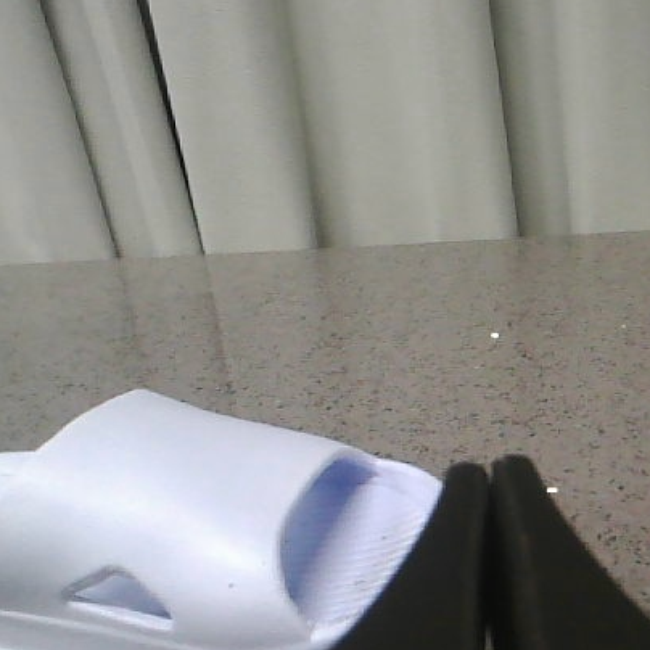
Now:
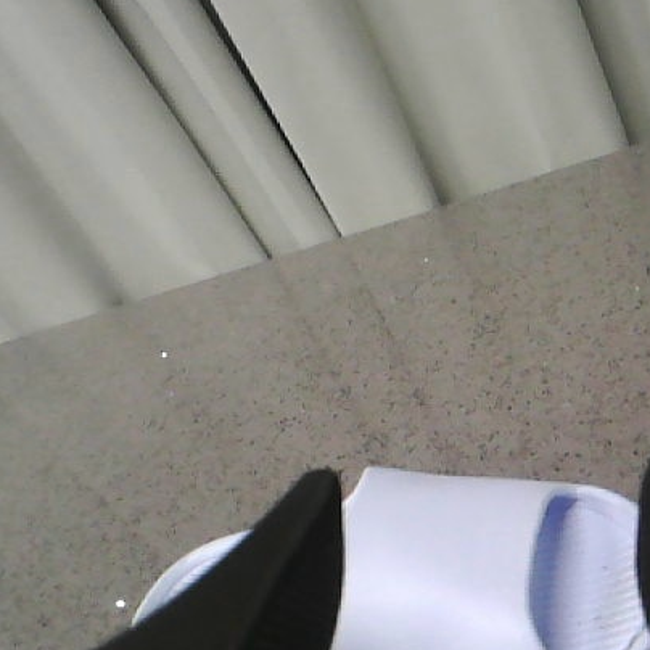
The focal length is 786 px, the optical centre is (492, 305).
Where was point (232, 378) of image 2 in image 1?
[26, 344]
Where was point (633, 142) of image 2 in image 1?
[522, 235]
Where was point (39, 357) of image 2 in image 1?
out of view
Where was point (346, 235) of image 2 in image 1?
[210, 254]
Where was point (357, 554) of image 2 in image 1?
[93, 450]
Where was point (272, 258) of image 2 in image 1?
[121, 257]
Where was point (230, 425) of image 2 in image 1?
[3, 381]
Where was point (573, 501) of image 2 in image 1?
[369, 475]
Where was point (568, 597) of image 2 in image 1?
[332, 561]
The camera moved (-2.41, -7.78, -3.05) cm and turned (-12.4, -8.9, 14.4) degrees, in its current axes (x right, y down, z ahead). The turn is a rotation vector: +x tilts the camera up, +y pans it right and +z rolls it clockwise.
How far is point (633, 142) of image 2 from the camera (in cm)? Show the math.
Match in image 1: (522, 235)
Lens distortion: small
With the camera's turn undone = (522, 235) rotated by (12.4, 8.9, -14.4) degrees = (607, 34)
Shift in y = 34 - 142 = -108 px
Pixels from centre = 34 - 305 = -271 px
Depth = (focal length * move down - pixels from centre * move ahead) / shift = (786 * (-7.78) - (-271) * (-3.05)) / (-108) = (-6115.08 - 826.55) / (-108) = -6941.63 / (-108) = 64.3 cm
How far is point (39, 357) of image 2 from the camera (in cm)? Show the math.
Match in image 1: out of view, so can't triangulate
Depth by eye: about 74.1 cm
